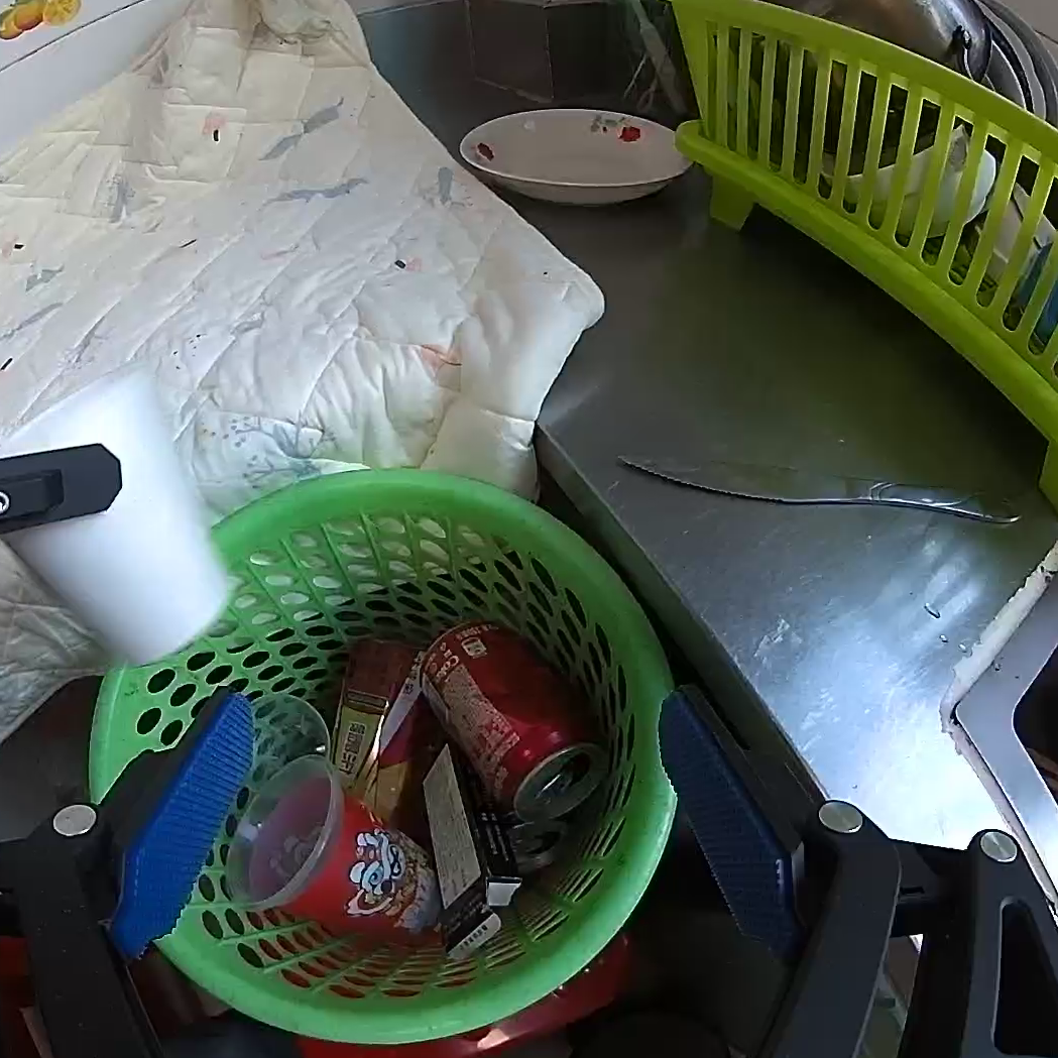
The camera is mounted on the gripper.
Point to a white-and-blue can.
This photo doesn't show any white-and-blue can.

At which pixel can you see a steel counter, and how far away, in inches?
(753, 351), 11.9 inches

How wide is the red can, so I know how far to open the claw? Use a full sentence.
The breadth of the red can is about 2.6 inches.

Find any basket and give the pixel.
(294, 521)

